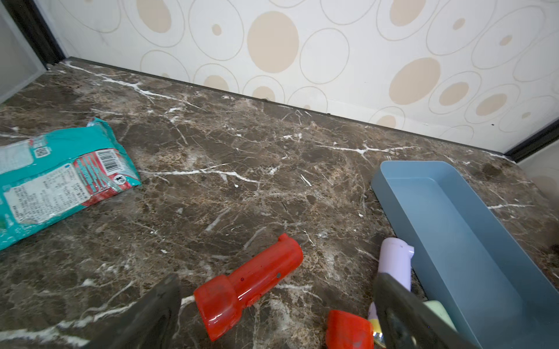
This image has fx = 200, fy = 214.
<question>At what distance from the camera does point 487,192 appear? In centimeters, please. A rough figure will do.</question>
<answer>43 cm</answer>
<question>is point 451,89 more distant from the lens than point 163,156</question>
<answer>Yes</answer>
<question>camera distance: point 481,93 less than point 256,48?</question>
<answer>No</answer>
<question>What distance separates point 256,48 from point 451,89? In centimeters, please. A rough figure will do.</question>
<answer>46 cm</answer>
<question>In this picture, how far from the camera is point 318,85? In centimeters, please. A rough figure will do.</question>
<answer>46 cm</answer>
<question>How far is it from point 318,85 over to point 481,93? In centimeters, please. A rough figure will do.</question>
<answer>39 cm</answer>
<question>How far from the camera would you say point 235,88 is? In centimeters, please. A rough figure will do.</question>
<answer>46 cm</answer>
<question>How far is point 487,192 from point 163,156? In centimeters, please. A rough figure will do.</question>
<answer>66 cm</answer>
